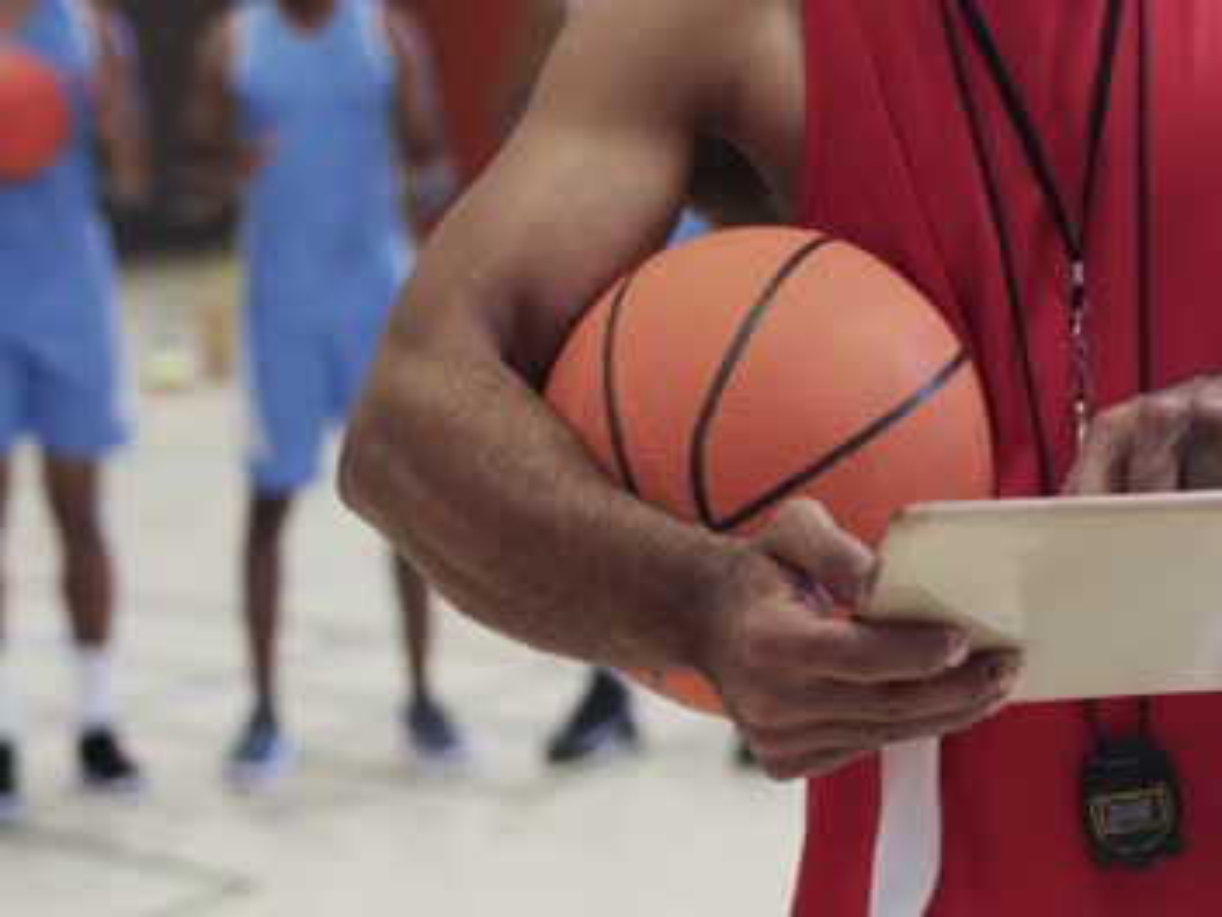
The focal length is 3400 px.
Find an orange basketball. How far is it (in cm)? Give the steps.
Position in the image: (772, 390)
Edges: (553, 369), (984, 411)
Span in the image = √((984 - 553)² + (411 - 369)²) = 433 px
Real span ≈ 22.8 cm
Distance from the camera = focal length × real span / span in the image = 3400 × 22.8 / 433 = 179.0 cm
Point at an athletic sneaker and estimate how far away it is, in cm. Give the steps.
Position in the image: (595, 724)
Edges: (560, 762), (626, 692)
Span in the image = √((626 - 560)² + (762 - 692)²) = 96 px
Real span ≈ 14.0 cm
Distance from the camera = focal length × real span / span in the image = 3400 × 14.0 / 96 = 495.8 cm
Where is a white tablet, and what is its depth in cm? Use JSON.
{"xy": [1161, 581], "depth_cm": 157.8}
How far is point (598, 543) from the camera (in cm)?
175.4
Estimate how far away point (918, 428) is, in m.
1.76
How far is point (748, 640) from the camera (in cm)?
161.8
